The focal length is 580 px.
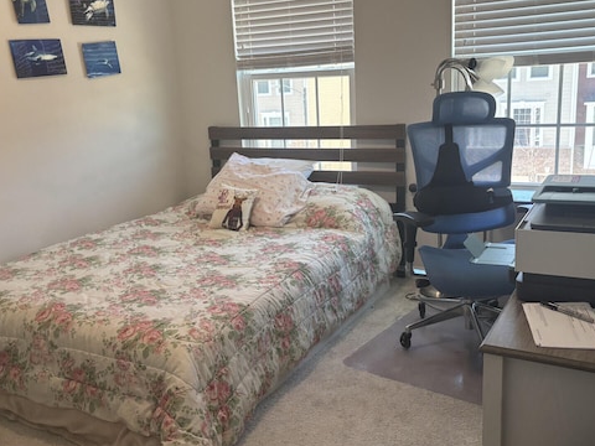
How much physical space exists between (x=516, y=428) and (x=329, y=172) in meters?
2.86

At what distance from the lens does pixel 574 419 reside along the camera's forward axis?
4.36 feet

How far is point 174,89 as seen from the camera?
4.49 metres

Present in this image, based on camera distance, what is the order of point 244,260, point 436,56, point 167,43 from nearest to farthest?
point 244,260
point 436,56
point 167,43

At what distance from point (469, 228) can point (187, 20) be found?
8.70ft

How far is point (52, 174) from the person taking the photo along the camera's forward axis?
3531 millimetres

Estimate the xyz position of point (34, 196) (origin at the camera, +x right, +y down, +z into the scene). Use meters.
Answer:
(-1.56, -0.16, 3.43)

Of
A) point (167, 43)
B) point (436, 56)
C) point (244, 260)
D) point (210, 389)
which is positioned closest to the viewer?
point (210, 389)

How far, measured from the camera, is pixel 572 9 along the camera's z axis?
127 inches

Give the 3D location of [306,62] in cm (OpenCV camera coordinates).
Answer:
(6, -112, 403)

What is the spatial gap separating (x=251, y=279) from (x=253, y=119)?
6.61ft

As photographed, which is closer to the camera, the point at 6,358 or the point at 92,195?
the point at 6,358

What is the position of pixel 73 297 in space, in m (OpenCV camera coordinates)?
(-0.95, 0.32, 2.47)

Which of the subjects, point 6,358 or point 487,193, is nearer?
point 6,358

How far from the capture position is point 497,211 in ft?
10.6

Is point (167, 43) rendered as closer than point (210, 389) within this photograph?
No

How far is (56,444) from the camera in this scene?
2.35 m

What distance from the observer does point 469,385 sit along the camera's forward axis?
261 centimetres

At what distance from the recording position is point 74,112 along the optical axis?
365 centimetres

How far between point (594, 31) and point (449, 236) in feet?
4.51

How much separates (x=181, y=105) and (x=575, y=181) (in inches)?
134

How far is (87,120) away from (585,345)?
10.7 ft

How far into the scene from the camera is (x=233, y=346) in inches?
87.1
